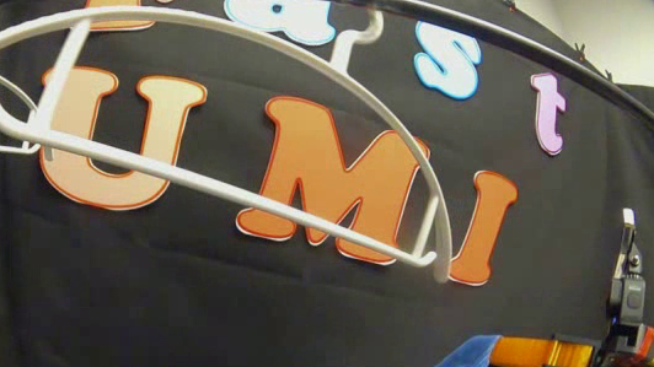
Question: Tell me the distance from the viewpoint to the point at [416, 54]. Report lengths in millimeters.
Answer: about 820 millimeters

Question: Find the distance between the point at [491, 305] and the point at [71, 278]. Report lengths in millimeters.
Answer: about 904 millimeters

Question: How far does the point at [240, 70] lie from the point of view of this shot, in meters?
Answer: about 0.711 meters

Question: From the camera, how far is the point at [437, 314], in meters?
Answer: about 0.810 meters

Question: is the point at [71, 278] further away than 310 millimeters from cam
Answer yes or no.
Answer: yes

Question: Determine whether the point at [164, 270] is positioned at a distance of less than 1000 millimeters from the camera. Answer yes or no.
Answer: yes

